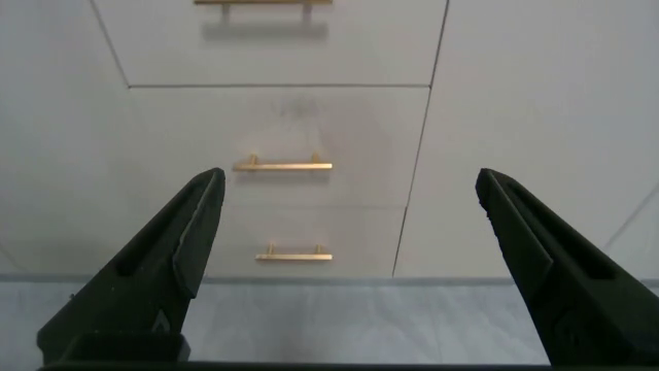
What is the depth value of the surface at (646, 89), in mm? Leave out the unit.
458
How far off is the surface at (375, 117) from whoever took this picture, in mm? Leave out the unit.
478
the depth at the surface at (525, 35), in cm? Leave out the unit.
40.3
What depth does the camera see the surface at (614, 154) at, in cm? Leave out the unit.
53.9
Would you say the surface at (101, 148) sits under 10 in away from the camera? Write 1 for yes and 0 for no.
0
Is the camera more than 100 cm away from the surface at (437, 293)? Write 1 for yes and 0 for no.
0
